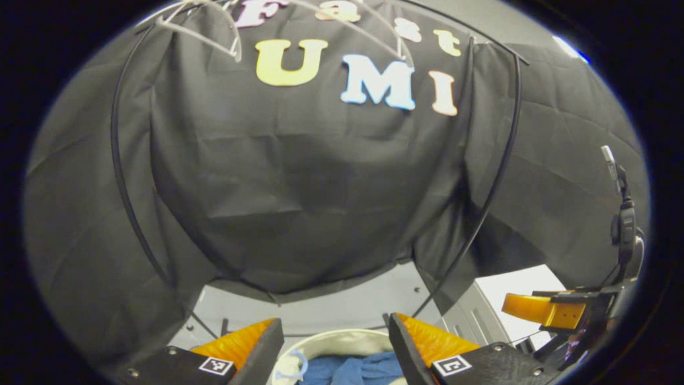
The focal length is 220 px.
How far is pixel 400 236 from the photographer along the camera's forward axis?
3.859 ft

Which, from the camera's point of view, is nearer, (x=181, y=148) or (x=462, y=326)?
(x=462, y=326)

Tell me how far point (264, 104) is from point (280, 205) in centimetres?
50.5

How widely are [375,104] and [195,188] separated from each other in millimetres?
919

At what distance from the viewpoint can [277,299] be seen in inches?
39.66

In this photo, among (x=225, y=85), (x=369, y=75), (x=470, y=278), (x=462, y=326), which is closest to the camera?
(x=462, y=326)

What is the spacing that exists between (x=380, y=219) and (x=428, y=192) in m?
0.350

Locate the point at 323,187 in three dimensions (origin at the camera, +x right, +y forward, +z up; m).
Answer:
(-0.080, 0.915, 0.025)

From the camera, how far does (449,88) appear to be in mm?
920

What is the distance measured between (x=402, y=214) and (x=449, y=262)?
51.9cm

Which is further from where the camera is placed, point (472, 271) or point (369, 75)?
point (472, 271)

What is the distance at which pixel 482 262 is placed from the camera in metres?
1.056

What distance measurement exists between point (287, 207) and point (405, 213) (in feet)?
2.031

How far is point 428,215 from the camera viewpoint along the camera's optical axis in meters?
1.155

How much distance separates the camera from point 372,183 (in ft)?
3.165

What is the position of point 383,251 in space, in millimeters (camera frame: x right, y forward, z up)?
(248, 1172, -388)

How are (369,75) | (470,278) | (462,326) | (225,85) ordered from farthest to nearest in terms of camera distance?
1. (470,278)
2. (369,75)
3. (225,85)
4. (462,326)

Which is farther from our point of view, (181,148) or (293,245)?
(293,245)

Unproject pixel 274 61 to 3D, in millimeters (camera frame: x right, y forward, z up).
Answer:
(-281, 734, 674)

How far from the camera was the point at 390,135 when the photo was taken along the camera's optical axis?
3.078 ft

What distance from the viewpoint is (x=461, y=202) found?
1182mm

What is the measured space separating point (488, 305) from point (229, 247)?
44.77 inches

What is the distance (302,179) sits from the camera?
887mm
